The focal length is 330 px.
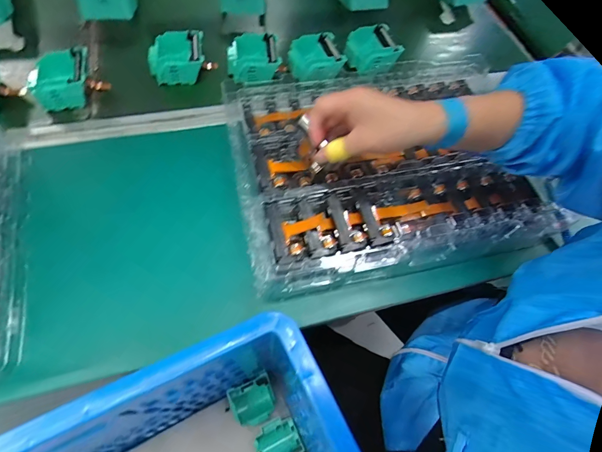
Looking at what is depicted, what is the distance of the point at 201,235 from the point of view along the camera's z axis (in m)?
0.532

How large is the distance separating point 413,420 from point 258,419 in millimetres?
287

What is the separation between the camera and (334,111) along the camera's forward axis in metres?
0.332

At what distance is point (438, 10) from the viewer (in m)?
0.854

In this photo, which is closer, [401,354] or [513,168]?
[513,168]

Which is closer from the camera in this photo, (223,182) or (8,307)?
(8,307)

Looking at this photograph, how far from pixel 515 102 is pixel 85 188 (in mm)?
537

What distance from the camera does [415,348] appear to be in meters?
0.474

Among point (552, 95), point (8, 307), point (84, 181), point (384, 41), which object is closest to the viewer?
point (552, 95)

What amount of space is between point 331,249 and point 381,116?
13.8 cm

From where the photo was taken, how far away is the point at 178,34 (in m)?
0.514

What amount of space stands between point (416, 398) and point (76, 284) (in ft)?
1.638

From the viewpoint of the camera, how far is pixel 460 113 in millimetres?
315

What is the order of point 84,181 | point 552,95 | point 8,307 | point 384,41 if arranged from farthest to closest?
point 384,41, point 84,181, point 8,307, point 552,95

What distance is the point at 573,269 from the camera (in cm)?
27.0

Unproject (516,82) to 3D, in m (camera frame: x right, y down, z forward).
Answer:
(0.215, -0.143, 0.328)

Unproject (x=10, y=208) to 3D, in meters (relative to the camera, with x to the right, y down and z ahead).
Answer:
(-0.326, -0.020, 0.369)

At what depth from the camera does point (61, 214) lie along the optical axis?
463 mm

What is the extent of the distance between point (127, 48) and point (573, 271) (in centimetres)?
74.0

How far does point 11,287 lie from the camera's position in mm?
341

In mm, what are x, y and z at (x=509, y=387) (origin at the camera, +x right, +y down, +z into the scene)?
(152, 117, 239)

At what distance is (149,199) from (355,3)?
69.4 centimetres

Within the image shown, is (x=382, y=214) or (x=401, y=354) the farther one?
(x=401, y=354)
